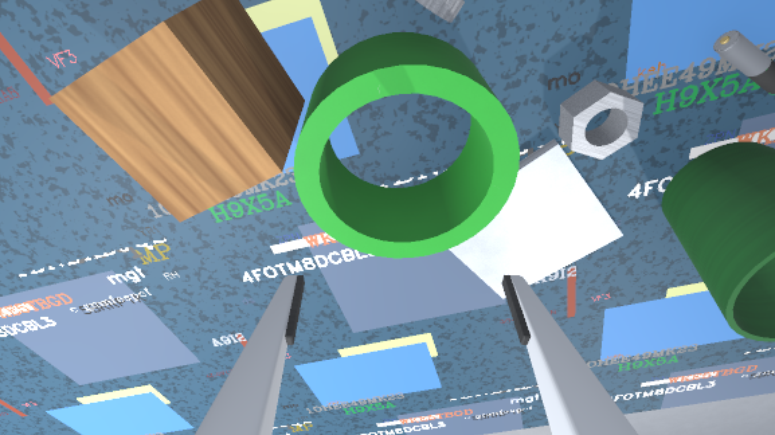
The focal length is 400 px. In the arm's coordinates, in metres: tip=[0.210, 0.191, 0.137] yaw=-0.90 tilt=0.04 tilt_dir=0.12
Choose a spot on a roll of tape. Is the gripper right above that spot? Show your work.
Roll of tape: at (419, 206)
Spot straight below the gripper: (391, 161)
Offset right in the picture ≈ 0.015 m
Offset up in the picture ≈ -0.017 m
Picture right, in the arm's axes = (cos(yaw), sin(yaw)) = (cos(-0.90), sin(-0.90)) = (0.622, -0.783)
Picture up, in the arm's axes = (-sin(yaw), cos(yaw)) = (0.783, 0.622)
Move = offset right × picture right + offset up × picture up = 0.015 × (0.622, -0.783) + (-0.017) × (0.783, 0.622) = (-0.004, -0.022) m
Goal = tip + move = (0.210, 0.191) + (-0.004, -0.022) = (0.206, 0.169) m
Length of the move = √((-0.004)² + (-0.022)²) = 0.022 m
Lined up (within 0.02 m)? 0.022 ≥ 0.02, so no
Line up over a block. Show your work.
Block: at (191, 106)
Spot straight below the gripper: (391, 161)
Offset right in the picture ≈ -0.071 m
Offset up in the picture ≈ 0.062 m
Picture right, in the arm's axes = (cos(yaw), sin(yaw)) = (cos(-0.90), sin(-0.90)) = (0.622, -0.783)
Picture up, in the arm's axes = (-sin(yaw), cos(yaw)) = (0.783, 0.622)
Move = offset right × picture right + offset up × picture up = -0.071 × (0.622, -0.783) + 0.062 × (0.783, 0.622) = (0.004, 0.094) m
Goal = tip + move = (0.210, 0.191) + (0.004, 0.094) = (0.214, 0.285) m
Length of the move = √(0.004² + 0.094²) = 0.094 m
Lined up to begin with (within 0.02 m)? 0.094 ≥ 0.02, so no
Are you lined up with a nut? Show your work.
Nut: at (610, 129)
Spot straight below the gripper: (391, 161)
Offset right in the picture ≈ 0.113 m
Offset up in the picture ≈ 0.022 m
Picture right, in the arm's axes = (cos(yaw), sin(yaw)) = (cos(-0.90), sin(-0.90)) = (0.622, -0.783)
Picture up, in the arm's axes = (-sin(yaw), cos(yaw)) = (0.783, 0.622)
Move = offset right × picture right + offset up × picture up = 0.113 × (0.622, -0.783) + 0.022 × (0.783, 0.622) = (0.088, -0.075) m
Goal = tip + move = (0.210, 0.191) + (0.088, -0.075) = (0.298, 0.116) m
Length of the move = √(0.088² + (-0.075)²) = 0.116 m
Lined up (within 0.02 m)? 0.116 ≥ 0.02, so no
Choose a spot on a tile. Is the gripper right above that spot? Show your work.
Tile: at (539, 223)
Spot straight below the gripper: (391, 161)
Offset right in the picture ≈ 0.091 m
Offset up in the picture ≈ -0.041 m
Picture right, in the arm's axes = (cos(yaw), sin(yaw)) = (cos(-0.90), sin(-0.90)) = (0.622, -0.783)
Picture up, in the arm's axes = (-sin(yaw), cos(yaw)) = (0.783, 0.622)
Move = offset right × picture right + offset up × picture up = 0.091 × (0.622, -0.783) + (-0.041) × (0.783, 0.622) = (0.024, -0.097) m
Goal = tip + move = (0.210, 0.191) + (0.024, -0.097) = (0.234, 0.094) m
Length of the move = √(0.024² + (-0.097)²) = 0.100 m
Lined up (within 0.02 m)? 0.100 ≥ 0.02, so no
